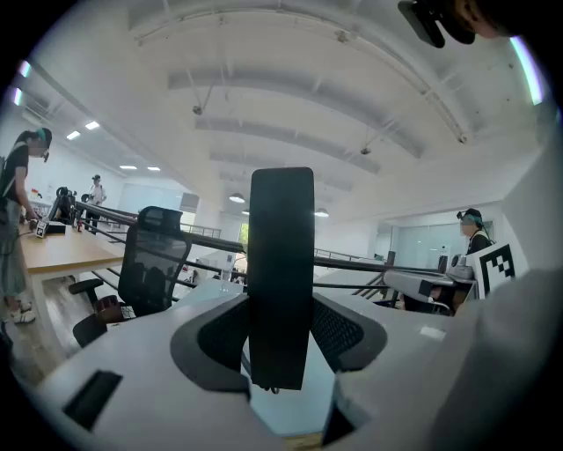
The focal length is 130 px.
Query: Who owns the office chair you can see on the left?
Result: I can't tell who owns the chair from this photo.
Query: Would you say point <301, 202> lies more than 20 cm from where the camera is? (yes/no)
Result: No.
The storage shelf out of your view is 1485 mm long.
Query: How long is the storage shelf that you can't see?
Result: The storage shelf is 1485 mm long.
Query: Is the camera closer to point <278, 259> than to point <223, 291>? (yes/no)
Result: Yes.
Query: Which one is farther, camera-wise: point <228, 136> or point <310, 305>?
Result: Point <228, 136>.
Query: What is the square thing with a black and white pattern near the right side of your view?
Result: It's a printed fiducial marker.
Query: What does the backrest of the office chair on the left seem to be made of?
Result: It seems to be made of black mesh.
